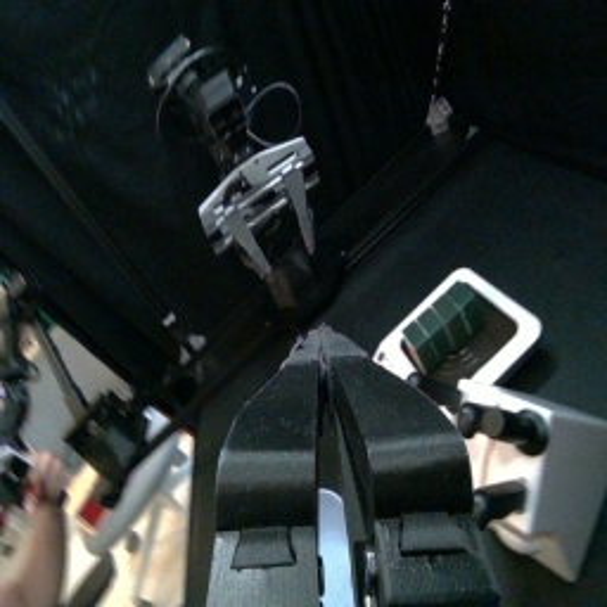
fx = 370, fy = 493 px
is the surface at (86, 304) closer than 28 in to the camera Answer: nope
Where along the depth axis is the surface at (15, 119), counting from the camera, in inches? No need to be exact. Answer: about 29 in
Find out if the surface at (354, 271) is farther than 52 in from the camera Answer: nope
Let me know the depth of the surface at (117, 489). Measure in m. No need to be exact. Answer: about 0.81 m
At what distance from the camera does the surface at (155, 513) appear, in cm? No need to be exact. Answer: about 159 cm
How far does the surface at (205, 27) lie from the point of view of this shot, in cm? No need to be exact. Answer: about 74 cm
